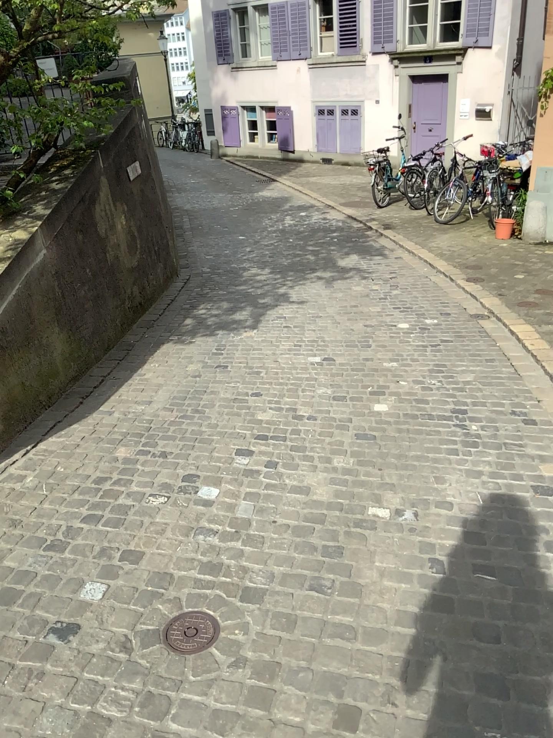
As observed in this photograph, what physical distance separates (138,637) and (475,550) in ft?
4.24

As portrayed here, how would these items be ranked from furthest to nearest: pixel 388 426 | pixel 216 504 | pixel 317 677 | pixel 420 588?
pixel 388 426
pixel 216 504
pixel 420 588
pixel 317 677

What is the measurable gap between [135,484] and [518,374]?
8.87ft

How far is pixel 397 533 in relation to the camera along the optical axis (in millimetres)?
2486

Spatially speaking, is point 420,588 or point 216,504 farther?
point 216,504

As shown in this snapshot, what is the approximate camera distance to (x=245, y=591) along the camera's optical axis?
2.18 m

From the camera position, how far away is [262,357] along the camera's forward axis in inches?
176

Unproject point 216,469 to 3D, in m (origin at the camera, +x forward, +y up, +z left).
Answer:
(2.96, -0.53, 0.29)

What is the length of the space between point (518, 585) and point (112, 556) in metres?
1.51

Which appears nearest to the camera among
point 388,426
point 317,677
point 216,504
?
point 317,677

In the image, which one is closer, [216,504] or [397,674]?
[397,674]

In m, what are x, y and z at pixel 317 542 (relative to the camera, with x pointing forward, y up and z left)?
(2.44, -0.72, -0.17)

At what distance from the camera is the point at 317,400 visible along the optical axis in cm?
374

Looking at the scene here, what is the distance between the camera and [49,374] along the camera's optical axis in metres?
3.66

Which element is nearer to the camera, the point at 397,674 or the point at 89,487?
the point at 397,674

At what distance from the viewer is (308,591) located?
217cm

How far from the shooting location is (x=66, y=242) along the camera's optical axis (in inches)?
163

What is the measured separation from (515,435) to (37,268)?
9.49ft

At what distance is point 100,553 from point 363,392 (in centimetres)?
201

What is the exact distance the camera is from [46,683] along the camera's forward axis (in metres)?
1.80

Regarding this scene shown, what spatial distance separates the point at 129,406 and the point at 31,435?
596 millimetres

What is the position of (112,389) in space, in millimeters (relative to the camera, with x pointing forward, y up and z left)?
(3930, -181, 1047)

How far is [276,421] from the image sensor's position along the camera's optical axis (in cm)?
348
